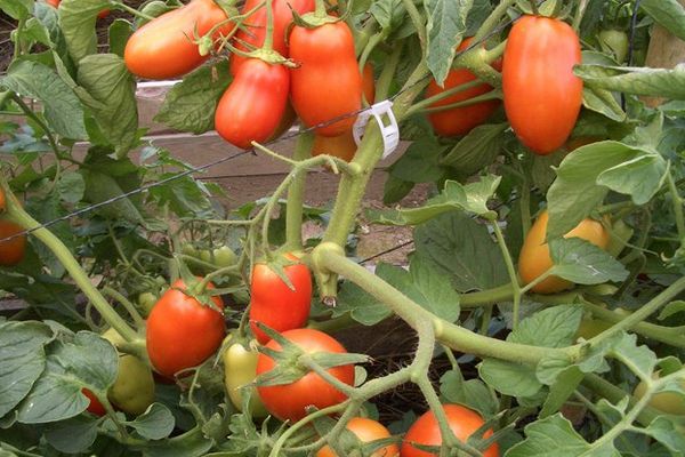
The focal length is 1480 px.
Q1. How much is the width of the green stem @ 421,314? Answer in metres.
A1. Best guess: 0.011 m.

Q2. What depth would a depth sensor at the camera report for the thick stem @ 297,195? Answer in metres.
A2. Approximately 0.959 m.

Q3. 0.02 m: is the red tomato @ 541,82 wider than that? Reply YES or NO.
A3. YES

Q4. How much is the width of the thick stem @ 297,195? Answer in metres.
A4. Somewhere near 0.010 m.

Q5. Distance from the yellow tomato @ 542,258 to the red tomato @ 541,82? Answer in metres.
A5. They're about 0.125 m apart.

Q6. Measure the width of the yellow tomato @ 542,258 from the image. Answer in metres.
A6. 0.047 m wide.

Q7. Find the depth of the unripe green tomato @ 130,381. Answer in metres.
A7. Close to 1.010 m.

